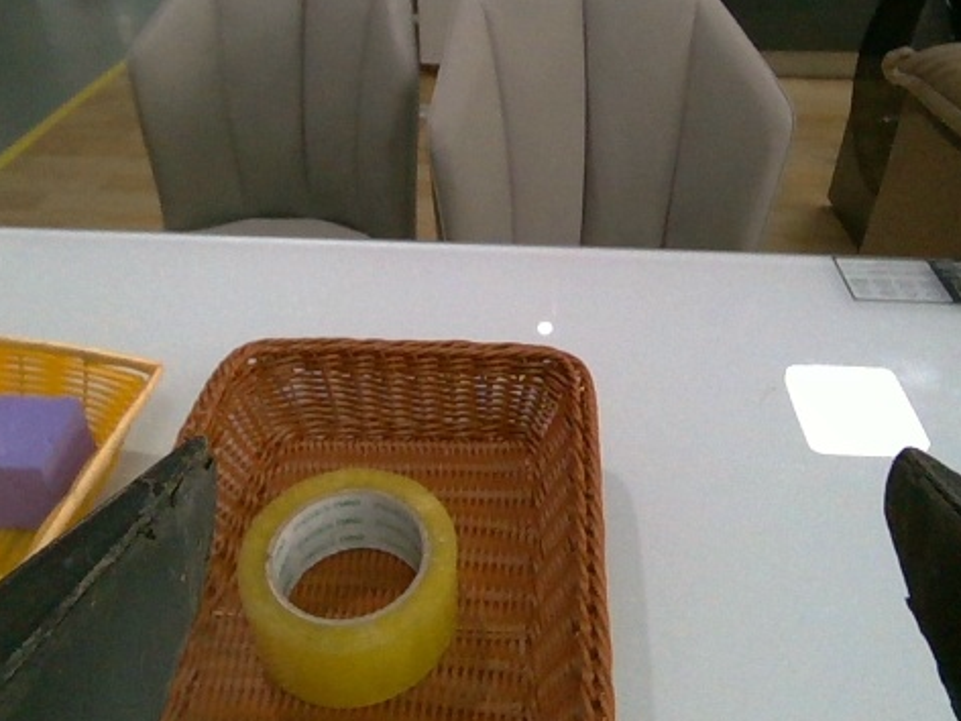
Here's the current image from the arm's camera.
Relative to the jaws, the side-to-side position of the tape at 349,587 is 87mm to the left.
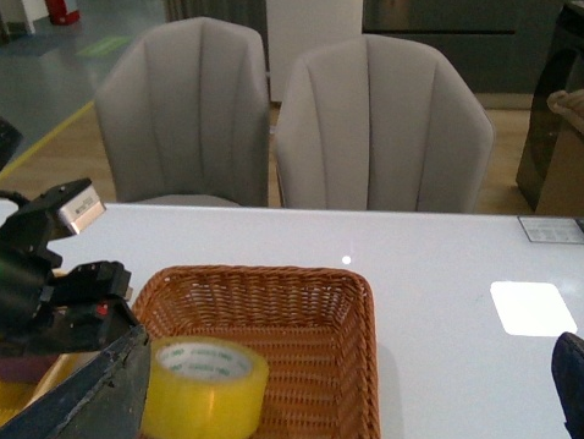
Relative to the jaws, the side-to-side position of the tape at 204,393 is 83mm to the left.
